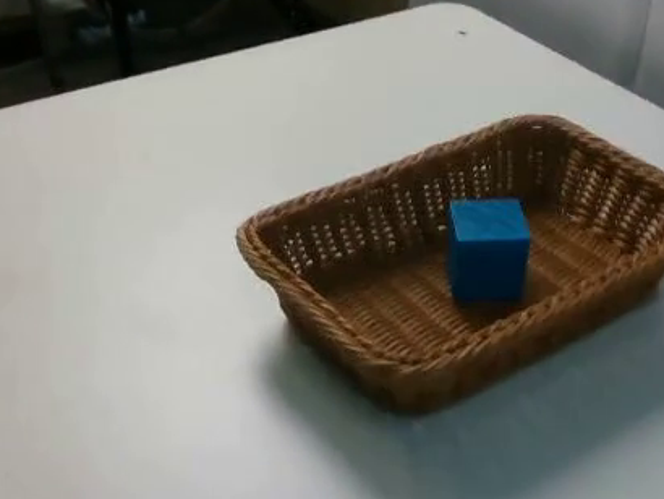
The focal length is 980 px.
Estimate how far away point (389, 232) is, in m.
0.724
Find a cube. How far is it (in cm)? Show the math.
Pixel: (489, 247)
Edge pixels: (489, 198), (489, 307)
Apparent span = 307 − 198 = 109 px
Real span ≈ 7.5 cm
Distance = focal length × real span ÷ apparent span = 980 × 7.5 ÷ 109 = 67.4 cm
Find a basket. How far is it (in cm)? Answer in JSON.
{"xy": [383, 363], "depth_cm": 54.6}
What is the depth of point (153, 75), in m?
0.949
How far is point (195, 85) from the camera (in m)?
0.939
